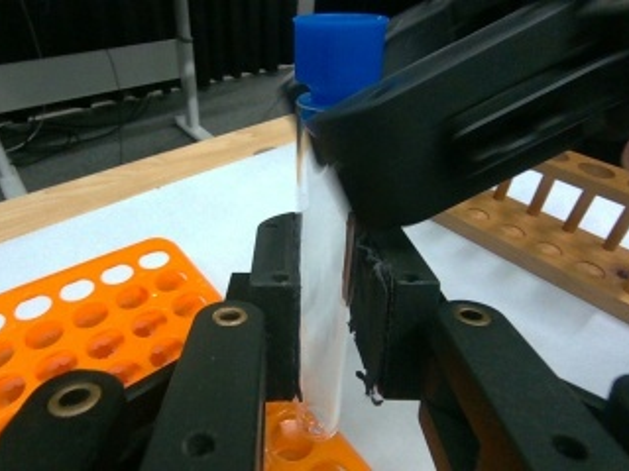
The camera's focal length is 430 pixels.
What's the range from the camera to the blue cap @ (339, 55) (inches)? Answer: 2.5 in
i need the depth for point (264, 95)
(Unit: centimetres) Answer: 227.7 cm
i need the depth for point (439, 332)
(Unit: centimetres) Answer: 7.0 cm
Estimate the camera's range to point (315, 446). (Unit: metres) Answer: 0.171 m
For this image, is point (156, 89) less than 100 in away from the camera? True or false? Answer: True
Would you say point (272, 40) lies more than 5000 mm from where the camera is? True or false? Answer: False
